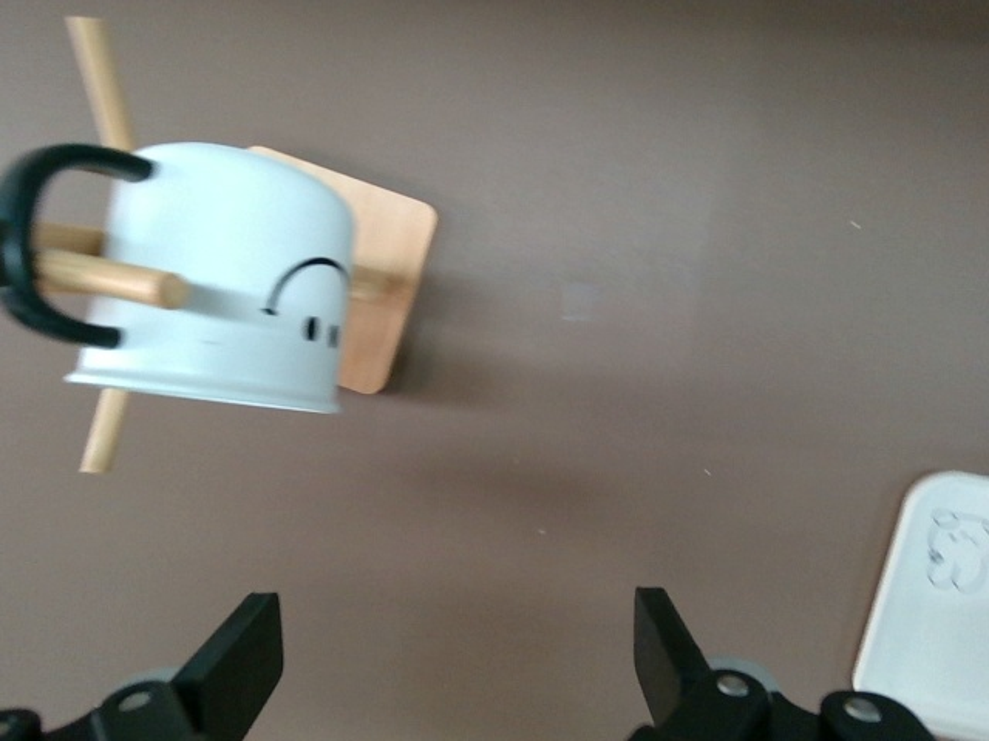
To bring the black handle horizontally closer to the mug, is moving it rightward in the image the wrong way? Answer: no
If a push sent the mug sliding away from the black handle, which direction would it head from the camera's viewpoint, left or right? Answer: right
